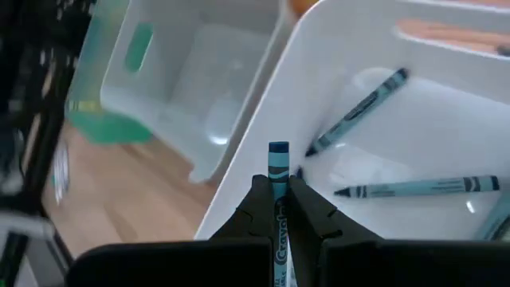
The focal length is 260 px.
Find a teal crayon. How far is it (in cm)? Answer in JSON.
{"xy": [397, 80], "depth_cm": 17.9}
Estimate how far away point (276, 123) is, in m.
0.157
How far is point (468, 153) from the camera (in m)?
0.154
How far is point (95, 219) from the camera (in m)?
0.406
